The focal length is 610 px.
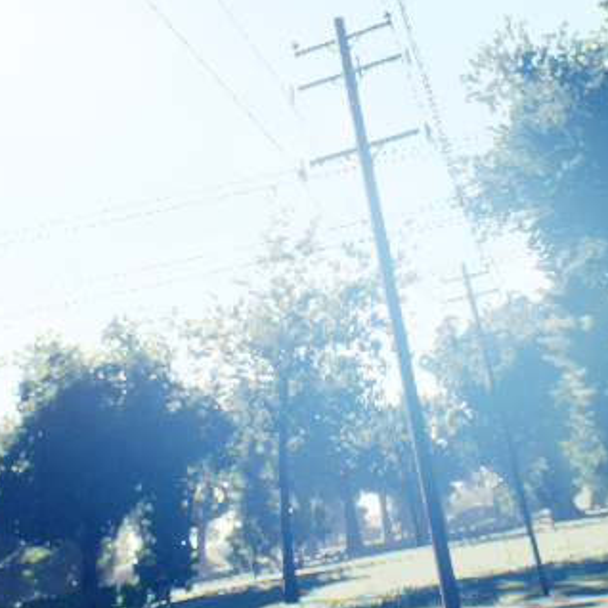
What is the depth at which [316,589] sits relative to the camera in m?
42.7

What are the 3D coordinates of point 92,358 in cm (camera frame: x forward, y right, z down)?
(6001, -1898, 443)

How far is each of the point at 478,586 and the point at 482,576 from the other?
420 cm

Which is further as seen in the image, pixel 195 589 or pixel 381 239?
pixel 195 589

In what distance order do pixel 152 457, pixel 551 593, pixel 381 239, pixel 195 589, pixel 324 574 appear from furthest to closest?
pixel 195 589
pixel 152 457
pixel 324 574
pixel 551 593
pixel 381 239

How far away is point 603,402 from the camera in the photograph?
48.6 metres

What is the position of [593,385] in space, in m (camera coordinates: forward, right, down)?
(51.70, 25.24, 6.78)

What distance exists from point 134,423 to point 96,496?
6794 millimetres

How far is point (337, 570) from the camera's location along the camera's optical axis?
197 feet

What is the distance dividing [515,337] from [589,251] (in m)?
27.4

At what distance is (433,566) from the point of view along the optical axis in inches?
1679

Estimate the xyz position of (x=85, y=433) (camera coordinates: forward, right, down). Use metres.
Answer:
(56.12, -18.06, 10.34)

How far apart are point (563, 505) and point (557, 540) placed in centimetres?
3609

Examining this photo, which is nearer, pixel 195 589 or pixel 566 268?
pixel 566 268

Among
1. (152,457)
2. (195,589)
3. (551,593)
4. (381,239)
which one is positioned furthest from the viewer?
(195,589)

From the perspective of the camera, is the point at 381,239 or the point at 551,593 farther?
the point at 551,593

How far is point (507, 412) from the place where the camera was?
78.2 meters

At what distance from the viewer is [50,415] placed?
54.8 meters

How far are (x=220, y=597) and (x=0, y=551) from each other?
4515 centimetres

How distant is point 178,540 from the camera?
207 ft

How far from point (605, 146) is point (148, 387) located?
150ft

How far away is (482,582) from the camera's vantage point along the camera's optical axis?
93.8 ft

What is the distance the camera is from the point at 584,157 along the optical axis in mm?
33704
